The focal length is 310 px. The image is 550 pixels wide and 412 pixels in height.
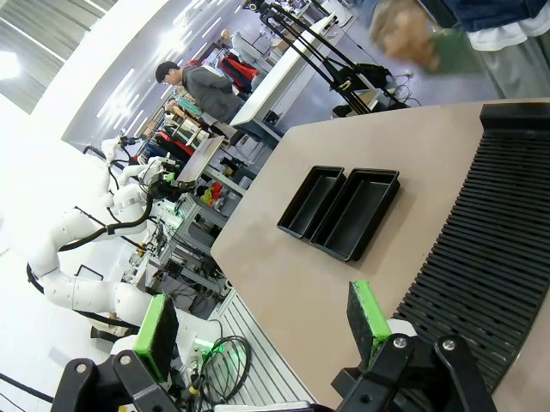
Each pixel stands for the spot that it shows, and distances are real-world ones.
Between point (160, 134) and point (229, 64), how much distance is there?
1906 millimetres

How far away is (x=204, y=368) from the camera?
3.139 ft

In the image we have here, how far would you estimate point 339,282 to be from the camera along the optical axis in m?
0.545

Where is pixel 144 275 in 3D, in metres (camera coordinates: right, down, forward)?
(-1.134, 0.539, 2.493)

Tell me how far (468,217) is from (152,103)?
818.8 cm

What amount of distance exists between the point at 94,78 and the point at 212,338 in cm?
374.6

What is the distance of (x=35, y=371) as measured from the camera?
2.115m

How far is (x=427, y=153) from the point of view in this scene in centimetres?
53.4

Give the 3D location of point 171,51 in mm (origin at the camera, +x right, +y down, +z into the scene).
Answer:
(-2096, -3237, 5418)

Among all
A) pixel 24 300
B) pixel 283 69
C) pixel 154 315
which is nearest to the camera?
pixel 154 315

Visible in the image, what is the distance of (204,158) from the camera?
2.578 meters

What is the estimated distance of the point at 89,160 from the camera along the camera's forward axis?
354.6 centimetres

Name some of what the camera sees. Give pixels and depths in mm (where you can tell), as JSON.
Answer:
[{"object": "BCB", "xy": [447, 51]}, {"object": "rack", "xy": [481, 249], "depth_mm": 335}, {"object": "trays", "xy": [311, 202]}]

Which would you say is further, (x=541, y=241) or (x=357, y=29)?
(x=357, y=29)

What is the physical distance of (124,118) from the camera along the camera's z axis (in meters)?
5.825

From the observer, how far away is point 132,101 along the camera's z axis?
561.8 cm

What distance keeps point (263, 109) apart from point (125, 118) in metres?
5.145
